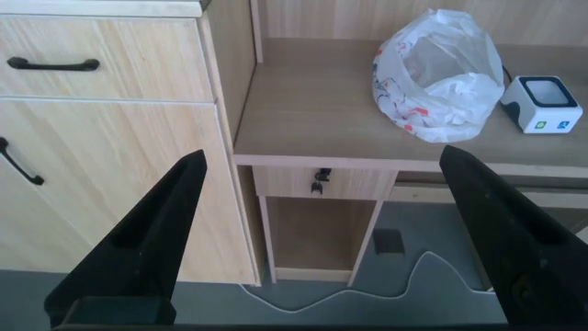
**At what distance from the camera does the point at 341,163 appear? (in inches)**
roughly 20 inches

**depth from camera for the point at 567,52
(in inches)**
roughly 29 inches

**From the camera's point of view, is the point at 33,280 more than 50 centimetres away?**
yes

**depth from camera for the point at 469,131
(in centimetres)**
roughly 52 centimetres

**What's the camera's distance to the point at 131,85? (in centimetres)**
roughly 42 centimetres

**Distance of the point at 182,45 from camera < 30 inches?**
yes

